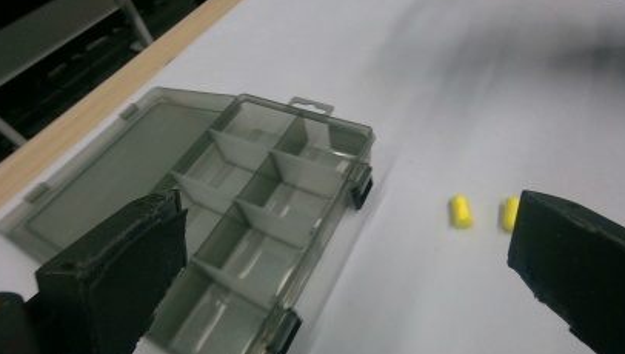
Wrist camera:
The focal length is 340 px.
Measure the box located at (253, 219) to the spot at pixel (131, 70), straight line. In m, please. about 0.353 metres
So how far away from us is the spot at pixel (34, 262) in this picture in m? about 0.273 metres
Find any earplugs. Give the pixel, then the depth in m. (461, 211), 0.244 metres
